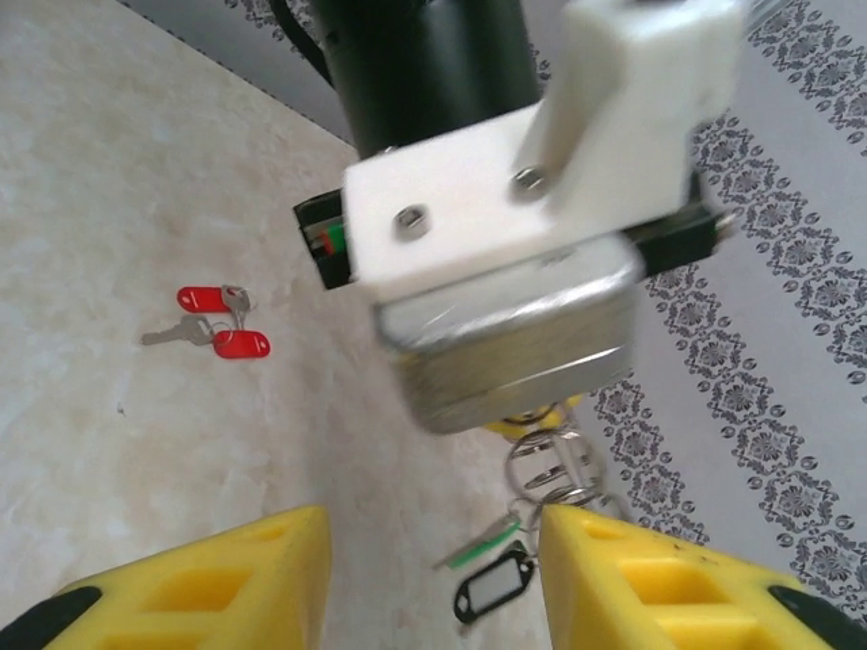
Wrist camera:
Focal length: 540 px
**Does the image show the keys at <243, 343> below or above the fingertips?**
above

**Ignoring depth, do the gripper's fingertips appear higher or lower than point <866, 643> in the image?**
higher

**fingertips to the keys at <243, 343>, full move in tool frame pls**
left: 14.4 centimeters, down: 11.2 centimeters, forward: 29.2 centimeters

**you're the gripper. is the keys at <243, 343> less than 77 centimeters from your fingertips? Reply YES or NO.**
YES

